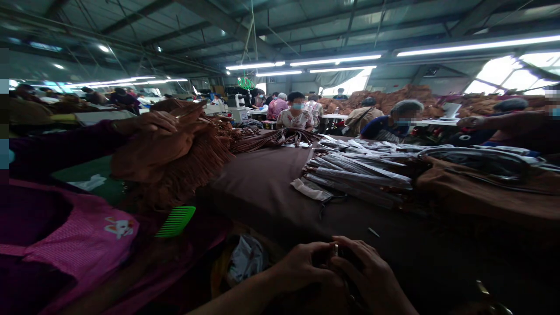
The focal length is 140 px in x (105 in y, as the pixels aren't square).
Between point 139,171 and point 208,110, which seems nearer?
point 139,171

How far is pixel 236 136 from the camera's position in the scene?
107.3 cm

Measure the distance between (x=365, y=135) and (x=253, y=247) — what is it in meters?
1.515

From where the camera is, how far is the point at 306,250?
0.273 metres

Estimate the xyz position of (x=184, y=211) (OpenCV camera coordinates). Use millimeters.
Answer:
(-296, 224, 420)

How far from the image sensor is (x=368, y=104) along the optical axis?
1991 millimetres

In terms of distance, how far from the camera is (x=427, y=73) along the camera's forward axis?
6083mm

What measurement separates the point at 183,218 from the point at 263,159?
0.461m

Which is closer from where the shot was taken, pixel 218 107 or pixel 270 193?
pixel 270 193

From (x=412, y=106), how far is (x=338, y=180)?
127.8 cm

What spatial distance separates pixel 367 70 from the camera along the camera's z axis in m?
7.219

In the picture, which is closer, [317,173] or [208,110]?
[317,173]

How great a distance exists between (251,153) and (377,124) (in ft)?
4.273

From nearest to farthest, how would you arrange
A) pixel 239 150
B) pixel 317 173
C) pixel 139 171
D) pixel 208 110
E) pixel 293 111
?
pixel 139 171 → pixel 317 173 → pixel 239 150 → pixel 293 111 → pixel 208 110

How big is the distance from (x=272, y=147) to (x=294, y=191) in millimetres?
517

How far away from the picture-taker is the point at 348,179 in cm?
52.4

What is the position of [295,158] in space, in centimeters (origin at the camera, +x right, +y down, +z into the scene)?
(8.2, 2.0, 76.7)

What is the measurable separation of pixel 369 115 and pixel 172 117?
241.8 cm

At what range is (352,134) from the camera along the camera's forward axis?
2281 millimetres

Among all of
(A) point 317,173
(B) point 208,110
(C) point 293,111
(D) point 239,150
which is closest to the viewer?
(A) point 317,173

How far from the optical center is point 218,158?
0.422 metres

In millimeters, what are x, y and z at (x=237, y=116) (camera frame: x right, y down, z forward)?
(-975, -1174, 3046)

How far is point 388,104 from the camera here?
2.740 meters
